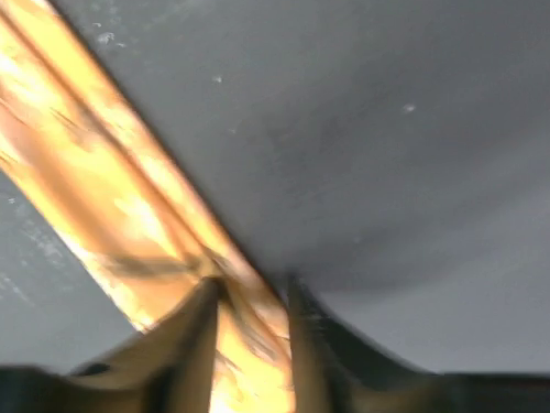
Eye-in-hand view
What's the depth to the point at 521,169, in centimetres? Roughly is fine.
roughly 13 cm
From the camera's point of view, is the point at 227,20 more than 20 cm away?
no
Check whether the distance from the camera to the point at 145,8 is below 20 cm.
yes
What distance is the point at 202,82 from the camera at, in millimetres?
roughly 118 mm
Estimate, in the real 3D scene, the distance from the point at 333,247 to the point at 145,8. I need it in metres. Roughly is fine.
roughly 0.09 m
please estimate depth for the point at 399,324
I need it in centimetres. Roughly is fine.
roughly 16 cm
